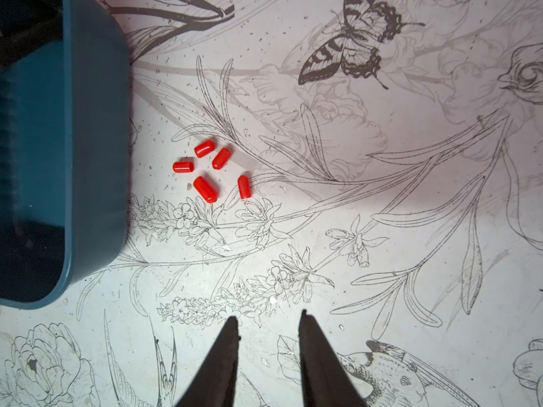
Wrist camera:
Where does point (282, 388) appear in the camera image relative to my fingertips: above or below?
below

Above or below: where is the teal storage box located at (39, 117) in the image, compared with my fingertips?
above

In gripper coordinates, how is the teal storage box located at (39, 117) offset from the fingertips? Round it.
left 9 in; up 2 in; forward 7 in

